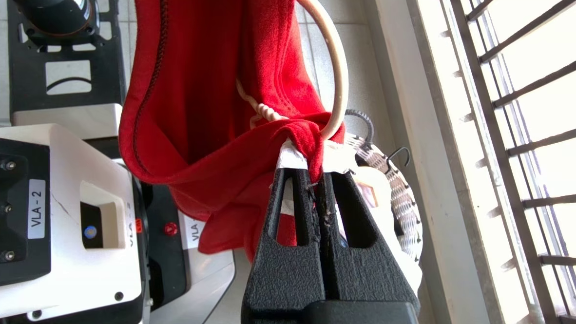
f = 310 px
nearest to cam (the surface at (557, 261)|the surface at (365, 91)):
the surface at (557, 261)
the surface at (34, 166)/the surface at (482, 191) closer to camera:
the surface at (34, 166)
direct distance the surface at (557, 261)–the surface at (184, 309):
0.809 m
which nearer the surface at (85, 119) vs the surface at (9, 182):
the surface at (9, 182)
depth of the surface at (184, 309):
0.633 m
